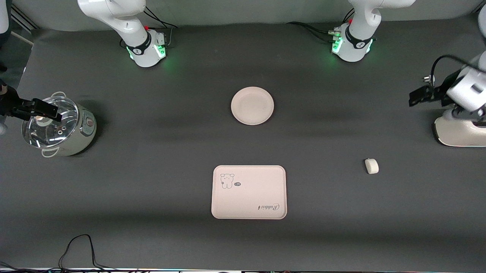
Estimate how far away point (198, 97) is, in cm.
119.5
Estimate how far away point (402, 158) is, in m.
1.045
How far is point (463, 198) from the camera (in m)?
0.974
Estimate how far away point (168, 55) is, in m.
1.287
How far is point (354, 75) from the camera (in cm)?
119.5
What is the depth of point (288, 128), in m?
1.118
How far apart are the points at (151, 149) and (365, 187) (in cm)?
92.7
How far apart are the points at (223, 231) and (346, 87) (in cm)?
85.8
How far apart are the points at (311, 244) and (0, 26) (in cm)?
105.1
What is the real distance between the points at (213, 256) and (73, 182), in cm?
68.7
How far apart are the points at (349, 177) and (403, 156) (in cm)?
25.2
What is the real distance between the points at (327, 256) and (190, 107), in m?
0.857
